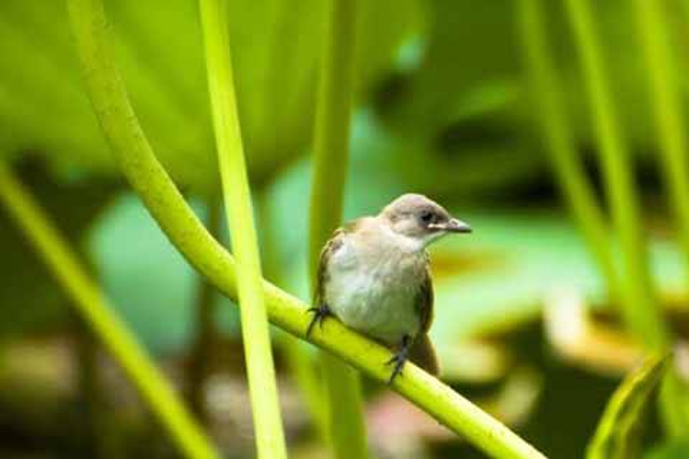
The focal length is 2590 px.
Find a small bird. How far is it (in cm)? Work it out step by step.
Pixel: (386, 277)
Endpoints: (389, 382), (401, 195)
Size in the image = √((401 - 389)² + (382 - 195)²) = 187 px
Actual size ≈ 8.0 cm
Distance = focal length × actual size / size in the image = 2590 × 8.0 / 187 = 110.8 cm
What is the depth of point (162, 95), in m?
1.324
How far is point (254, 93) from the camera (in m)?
1.317
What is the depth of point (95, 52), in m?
0.916
